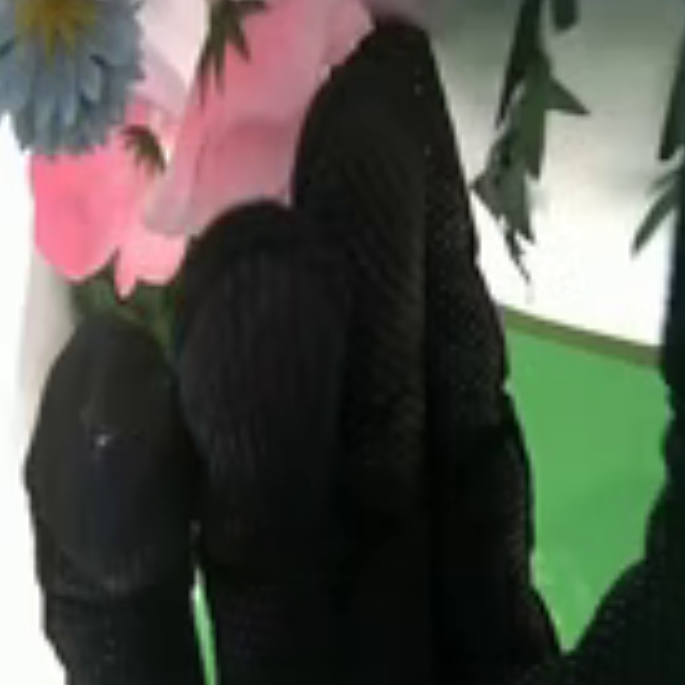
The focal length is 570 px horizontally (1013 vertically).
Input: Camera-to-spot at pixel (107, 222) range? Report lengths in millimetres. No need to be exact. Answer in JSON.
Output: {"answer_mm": 189}
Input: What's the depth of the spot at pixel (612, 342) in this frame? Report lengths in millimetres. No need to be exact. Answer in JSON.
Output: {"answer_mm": 304}
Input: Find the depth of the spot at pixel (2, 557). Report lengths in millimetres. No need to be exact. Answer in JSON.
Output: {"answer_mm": 2769}
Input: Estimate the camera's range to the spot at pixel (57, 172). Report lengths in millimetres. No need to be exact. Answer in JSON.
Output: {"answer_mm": 178}
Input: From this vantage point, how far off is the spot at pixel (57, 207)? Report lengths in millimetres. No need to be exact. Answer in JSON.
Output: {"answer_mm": 179}
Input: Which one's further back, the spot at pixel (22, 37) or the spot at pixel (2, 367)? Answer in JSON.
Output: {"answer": "spot at pixel (2, 367)"}
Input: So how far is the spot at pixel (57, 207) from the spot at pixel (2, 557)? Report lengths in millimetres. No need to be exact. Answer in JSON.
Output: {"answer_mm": 3101}
